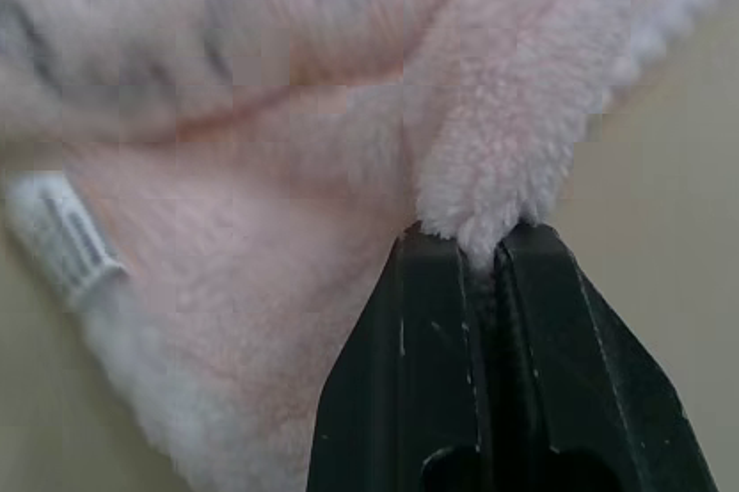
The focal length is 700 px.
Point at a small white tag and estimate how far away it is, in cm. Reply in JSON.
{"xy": [61, 231], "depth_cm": 10.9}
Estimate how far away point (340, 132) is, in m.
0.10
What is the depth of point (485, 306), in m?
0.08
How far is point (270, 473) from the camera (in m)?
0.09
